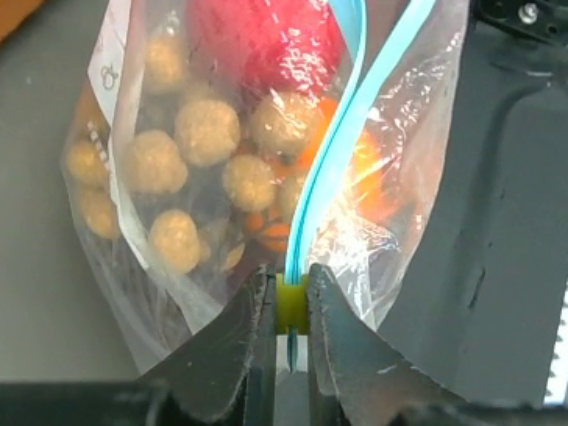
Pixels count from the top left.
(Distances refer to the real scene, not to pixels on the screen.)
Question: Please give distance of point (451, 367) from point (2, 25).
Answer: Estimated: 31.2 centimetres.

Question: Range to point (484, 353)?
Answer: That's 35.7 centimetres.

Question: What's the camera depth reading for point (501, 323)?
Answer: Its depth is about 36.3 centimetres.

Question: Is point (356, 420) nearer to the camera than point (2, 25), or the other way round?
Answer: Closer: point (356, 420)

